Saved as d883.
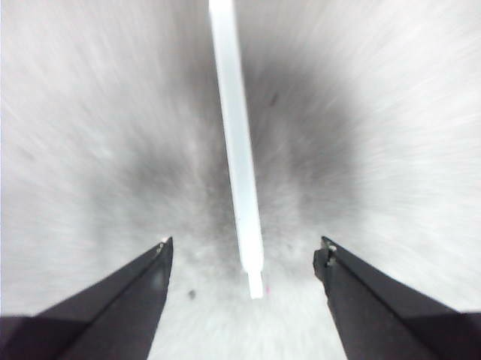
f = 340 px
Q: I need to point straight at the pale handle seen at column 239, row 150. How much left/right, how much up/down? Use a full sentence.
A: The horizontal and vertical correction to target the pale handle seen at column 239, row 150 is 0.4 cm to the left and 1.9 cm up.
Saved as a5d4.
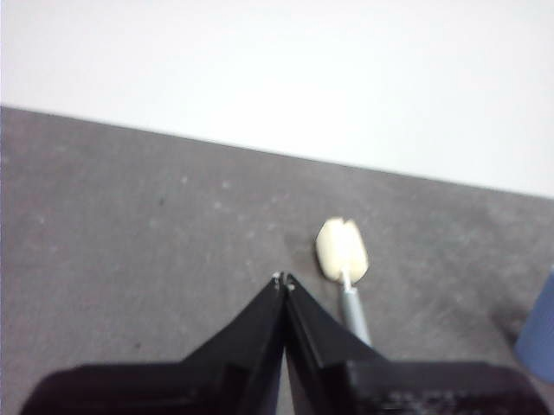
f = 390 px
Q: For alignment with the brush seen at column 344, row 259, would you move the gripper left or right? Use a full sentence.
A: With respect to the fingers, the brush seen at column 344, row 259 is located on the right.
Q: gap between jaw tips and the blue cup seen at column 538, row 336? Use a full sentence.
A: The Euclidean distance from the gripper fingertips to the blue cup seen at column 538, row 336 is 39.5 cm.
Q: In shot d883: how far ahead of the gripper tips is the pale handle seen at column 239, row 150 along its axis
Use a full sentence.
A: Along the tool axis, the pale handle seen at column 239, row 150 sits beyond the tool tip by 7.8 cm.
